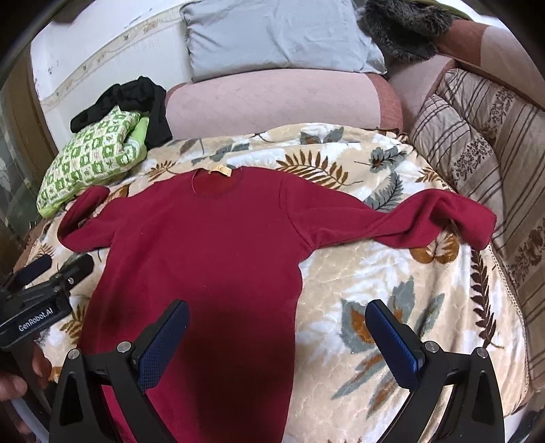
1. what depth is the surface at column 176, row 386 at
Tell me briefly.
It's roughly 172 mm from the lens.
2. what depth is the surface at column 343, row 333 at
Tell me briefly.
Somewhere near 208 mm.
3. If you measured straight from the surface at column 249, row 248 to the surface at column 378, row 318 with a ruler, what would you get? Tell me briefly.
Just about 216 mm.
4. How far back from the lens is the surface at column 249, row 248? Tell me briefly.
It's 287 mm away.
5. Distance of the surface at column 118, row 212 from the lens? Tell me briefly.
It's roughly 356 mm from the lens.
